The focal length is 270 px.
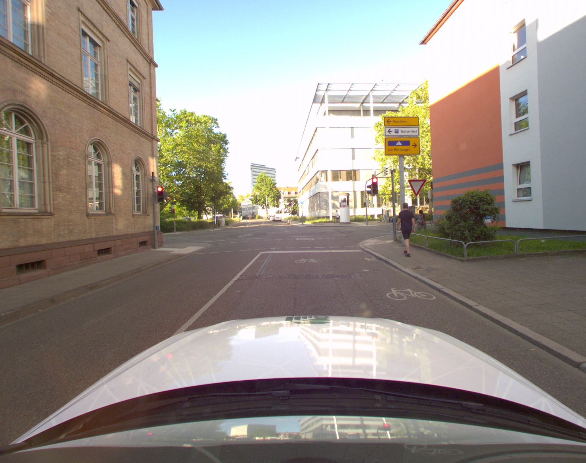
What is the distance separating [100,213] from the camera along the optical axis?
10678 mm

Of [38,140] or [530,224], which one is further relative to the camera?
[530,224]

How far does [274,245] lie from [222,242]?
17.1ft

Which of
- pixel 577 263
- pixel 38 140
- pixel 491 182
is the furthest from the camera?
pixel 491 182

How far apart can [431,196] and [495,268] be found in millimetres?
13049

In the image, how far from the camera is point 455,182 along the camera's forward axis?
14.5m

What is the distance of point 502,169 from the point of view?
11342mm

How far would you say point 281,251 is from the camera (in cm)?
1139

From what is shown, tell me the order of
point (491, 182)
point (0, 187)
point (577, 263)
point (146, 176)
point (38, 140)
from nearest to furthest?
point (577, 263) → point (0, 187) → point (38, 140) → point (491, 182) → point (146, 176)

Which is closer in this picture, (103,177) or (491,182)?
(103,177)

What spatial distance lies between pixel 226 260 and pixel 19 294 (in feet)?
16.9

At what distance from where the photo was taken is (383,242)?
13.0 m

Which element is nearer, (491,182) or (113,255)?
(113,255)

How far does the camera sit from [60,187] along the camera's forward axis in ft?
27.9

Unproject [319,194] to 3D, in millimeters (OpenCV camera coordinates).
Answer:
(4850, -6581, 47023)

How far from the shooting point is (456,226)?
8777mm

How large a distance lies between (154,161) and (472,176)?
16766 millimetres

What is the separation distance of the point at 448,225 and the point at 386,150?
151 inches

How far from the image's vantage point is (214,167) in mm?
33212

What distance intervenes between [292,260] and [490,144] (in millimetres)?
10745

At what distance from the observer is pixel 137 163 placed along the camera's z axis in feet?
44.5

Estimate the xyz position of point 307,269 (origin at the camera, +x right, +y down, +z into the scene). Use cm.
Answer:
(43, 105, 774)

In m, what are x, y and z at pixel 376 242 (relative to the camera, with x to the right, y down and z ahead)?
(4.26, 0.53, 13.48)
